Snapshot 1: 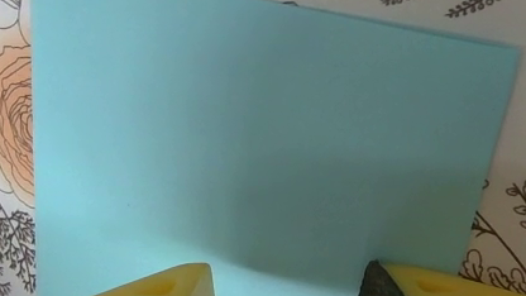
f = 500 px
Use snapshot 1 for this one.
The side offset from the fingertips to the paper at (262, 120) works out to 0.7 cm left.
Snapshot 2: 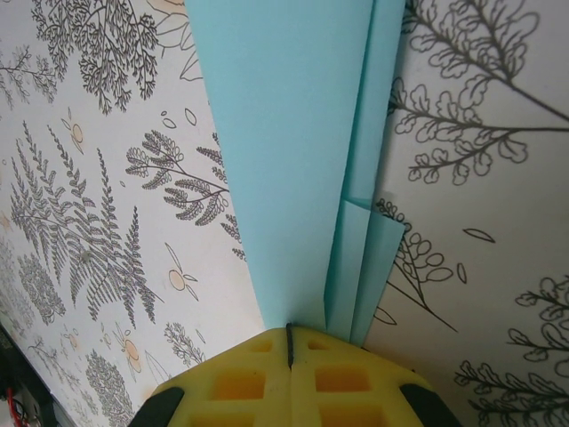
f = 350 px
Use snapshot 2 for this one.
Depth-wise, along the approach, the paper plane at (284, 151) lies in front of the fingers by 0.6 cm.
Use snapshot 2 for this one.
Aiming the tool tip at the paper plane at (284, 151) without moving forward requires 0.2 cm left and 5.1 cm up.
